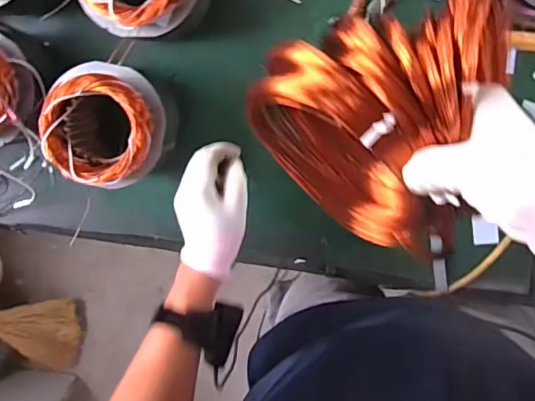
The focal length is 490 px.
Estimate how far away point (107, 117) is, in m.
0.566
